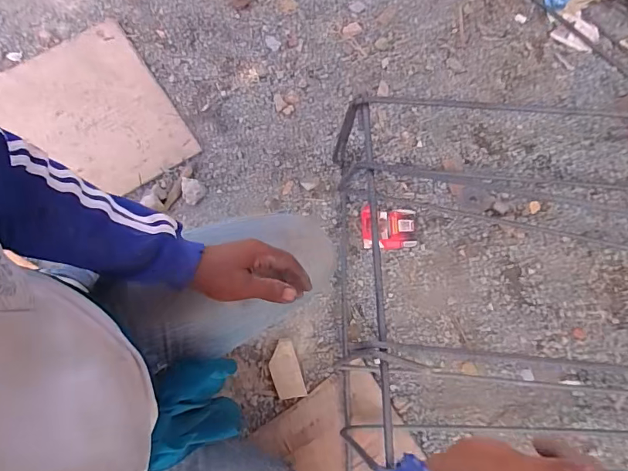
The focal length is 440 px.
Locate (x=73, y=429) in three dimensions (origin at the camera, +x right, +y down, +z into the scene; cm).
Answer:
(-16.0, 13.0, 28.3)

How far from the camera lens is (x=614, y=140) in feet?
3.369

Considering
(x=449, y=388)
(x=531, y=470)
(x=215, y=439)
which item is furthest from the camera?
(x=449, y=388)

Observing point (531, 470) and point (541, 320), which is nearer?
point (531, 470)

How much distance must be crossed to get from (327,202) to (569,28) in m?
0.748

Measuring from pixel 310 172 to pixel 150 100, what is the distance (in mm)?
384

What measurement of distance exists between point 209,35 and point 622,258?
1015mm

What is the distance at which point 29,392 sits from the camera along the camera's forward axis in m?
0.250

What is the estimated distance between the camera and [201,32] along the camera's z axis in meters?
1.017

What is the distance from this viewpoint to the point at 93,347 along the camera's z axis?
0.349m

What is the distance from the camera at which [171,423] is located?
1.669ft

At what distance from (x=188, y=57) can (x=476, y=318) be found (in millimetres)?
840

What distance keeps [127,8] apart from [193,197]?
0.507 metres

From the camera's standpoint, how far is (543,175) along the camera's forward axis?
99.4 centimetres

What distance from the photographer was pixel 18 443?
228 millimetres

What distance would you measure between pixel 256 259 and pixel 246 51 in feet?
2.367

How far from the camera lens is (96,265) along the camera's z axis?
17.37 inches

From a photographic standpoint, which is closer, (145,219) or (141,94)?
(145,219)

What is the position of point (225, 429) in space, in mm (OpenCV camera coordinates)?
(-127, 278, 622)

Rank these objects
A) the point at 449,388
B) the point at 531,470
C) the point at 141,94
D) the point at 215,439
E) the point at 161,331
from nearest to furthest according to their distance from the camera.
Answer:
the point at 531,470
the point at 161,331
the point at 215,439
the point at 449,388
the point at 141,94

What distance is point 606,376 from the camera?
881mm

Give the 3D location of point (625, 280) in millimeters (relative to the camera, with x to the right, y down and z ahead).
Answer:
(626, 91, 944)

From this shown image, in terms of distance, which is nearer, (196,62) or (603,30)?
(196,62)
